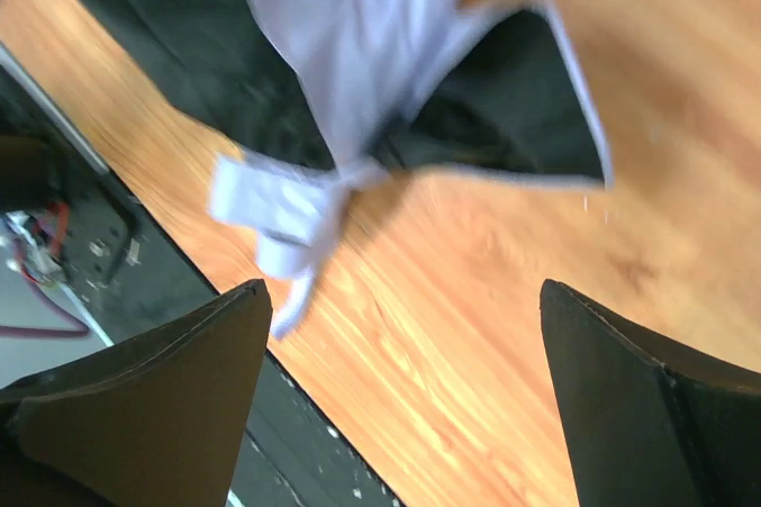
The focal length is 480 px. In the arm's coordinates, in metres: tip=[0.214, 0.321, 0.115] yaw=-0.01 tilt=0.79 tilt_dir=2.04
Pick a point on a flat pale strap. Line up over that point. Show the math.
Flat pale strap: at (271, 208)
Where the gripper would land: (483, 231)
Gap right in the picture ≈ -0.107 m
Gap up in the picture ≈ 0.011 m
Picture right, in the arm's axes = (cos(yaw), sin(yaw)) = (cos(-0.01), sin(-0.01)) = (1.000, -0.010)
Picture up, in the arm's axes = (-sin(yaw), cos(yaw)) = (0.010, 1.000)
Move = gap right × picture right + gap up × picture up = -0.107 × (1.000, -0.010) + 0.011 × (0.010, 1.000) = (-0.107, 0.012) m
New position = tip + move = (0.214, 0.321) + (-0.107, 0.012) = (0.107, 0.333) m
Distance to move = √((-0.107)² + 0.012²) = 0.108 m
Lined up before the move (within 0.02 m)? 0.108 ≥ 0.02, so no
